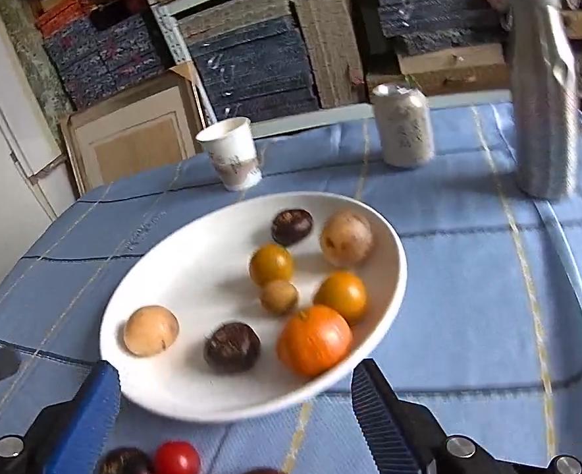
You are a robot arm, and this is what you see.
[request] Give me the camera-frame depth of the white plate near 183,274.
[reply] 15.4 inches
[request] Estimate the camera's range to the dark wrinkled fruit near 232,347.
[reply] 10.6 inches
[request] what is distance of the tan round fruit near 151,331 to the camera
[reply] 11.8 inches
